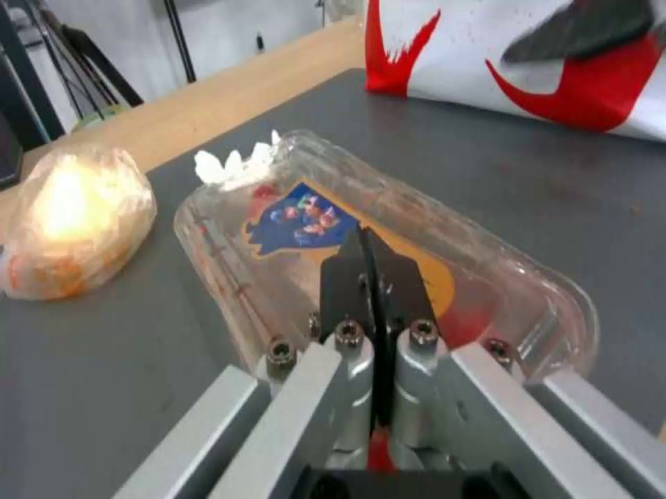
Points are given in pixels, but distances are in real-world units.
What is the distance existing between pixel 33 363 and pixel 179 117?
0.328m

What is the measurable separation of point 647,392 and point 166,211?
308 millimetres

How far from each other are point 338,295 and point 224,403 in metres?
0.046

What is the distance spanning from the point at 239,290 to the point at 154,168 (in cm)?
20.9

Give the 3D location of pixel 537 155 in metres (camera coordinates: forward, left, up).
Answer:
(0.237, -0.145, 0.051)

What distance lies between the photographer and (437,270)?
0.191m

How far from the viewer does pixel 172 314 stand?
19.9 centimetres

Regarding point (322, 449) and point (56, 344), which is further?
point (56, 344)

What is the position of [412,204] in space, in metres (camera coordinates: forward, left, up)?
(0.228, -0.054, 0.024)

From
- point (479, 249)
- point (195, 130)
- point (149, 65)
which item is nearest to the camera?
point (479, 249)

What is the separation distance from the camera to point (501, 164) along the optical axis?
0.238 metres

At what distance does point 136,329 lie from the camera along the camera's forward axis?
0.196 m

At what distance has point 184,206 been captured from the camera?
274 millimetres

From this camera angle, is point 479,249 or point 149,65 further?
point 149,65

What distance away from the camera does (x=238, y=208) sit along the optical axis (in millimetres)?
251

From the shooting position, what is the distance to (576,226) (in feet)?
0.610

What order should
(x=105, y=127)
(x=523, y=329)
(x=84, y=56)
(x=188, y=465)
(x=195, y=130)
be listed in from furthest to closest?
(x=84, y=56)
(x=105, y=127)
(x=195, y=130)
(x=523, y=329)
(x=188, y=465)

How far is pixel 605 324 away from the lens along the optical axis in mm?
145

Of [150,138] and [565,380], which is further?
[150,138]

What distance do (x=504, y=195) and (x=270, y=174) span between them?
172 mm

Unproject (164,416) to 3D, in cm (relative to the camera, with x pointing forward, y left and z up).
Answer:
(15.5, 7.7, -5.8)

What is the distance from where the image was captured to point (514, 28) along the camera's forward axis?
0.738ft

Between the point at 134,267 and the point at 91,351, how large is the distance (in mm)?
57
